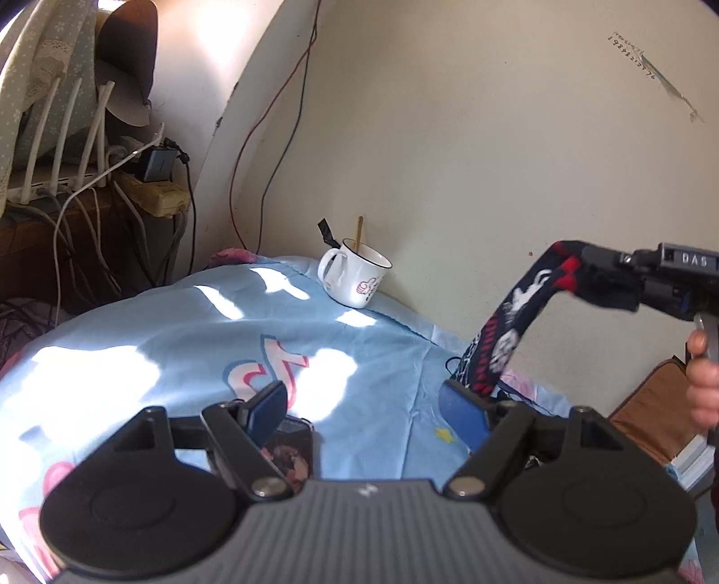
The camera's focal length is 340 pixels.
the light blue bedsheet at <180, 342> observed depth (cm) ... 26.9
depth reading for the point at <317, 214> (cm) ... 58.0
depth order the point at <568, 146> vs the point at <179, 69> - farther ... point at <568, 146>
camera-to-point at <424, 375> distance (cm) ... 45.0
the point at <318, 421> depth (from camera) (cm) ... 28.6
